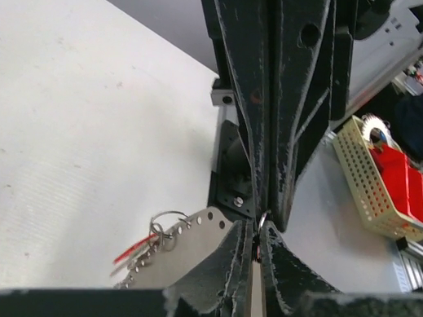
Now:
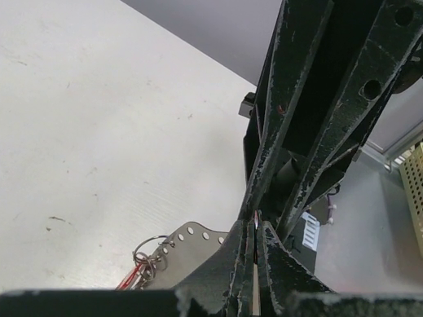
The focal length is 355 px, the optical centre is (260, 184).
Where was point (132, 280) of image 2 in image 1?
hidden
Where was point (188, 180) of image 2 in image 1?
[130, 161]
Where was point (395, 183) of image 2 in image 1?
[332, 158]
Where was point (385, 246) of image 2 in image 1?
[335, 220]
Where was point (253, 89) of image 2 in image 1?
[184, 57]
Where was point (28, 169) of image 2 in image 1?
out of view
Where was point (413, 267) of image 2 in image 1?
[360, 238]
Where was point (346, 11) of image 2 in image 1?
moved
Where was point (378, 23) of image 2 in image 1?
moved
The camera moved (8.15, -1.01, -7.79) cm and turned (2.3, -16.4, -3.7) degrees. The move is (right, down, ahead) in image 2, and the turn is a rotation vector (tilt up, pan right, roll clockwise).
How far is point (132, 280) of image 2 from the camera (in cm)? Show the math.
In image 1: hidden, so can't triangulate
Depth ≈ 42.0 cm
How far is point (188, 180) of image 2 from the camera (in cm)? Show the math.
In image 1: (130, 161)
Lens distortion: small
With the camera's turn undone = (130, 161) rotated by (-2.3, 16.4, 3.7) degrees = (238, 172)
Shift in x = 238 − 188 = 50 px
Pixels from centre = 238 − 260 = -22 px
Depth = (focal length × move right − pixels from centre × move ahead) / shift = (355 × 8.15 − (-22) × (-7.79)) / 50 = (2893.25 − 171.38) / 50 = 2721.87 / 50 = 54.4 cm
